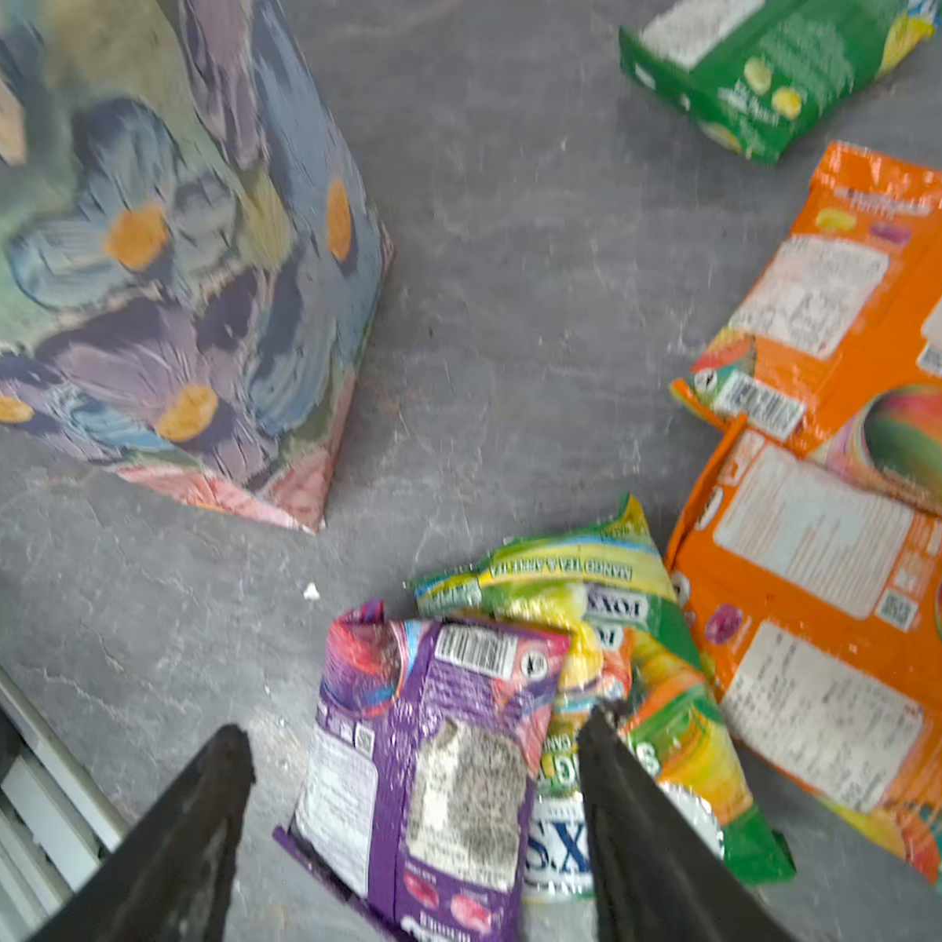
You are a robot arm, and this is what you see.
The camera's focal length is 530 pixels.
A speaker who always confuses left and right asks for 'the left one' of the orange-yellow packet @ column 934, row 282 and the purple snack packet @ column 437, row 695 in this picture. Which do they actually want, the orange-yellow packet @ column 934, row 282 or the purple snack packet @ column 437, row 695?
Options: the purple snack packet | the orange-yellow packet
the orange-yellow packet
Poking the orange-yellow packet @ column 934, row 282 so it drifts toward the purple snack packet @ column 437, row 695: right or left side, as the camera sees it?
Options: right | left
right
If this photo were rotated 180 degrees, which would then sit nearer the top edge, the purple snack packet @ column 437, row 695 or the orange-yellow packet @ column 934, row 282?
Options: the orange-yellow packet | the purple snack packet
the purple snack packet
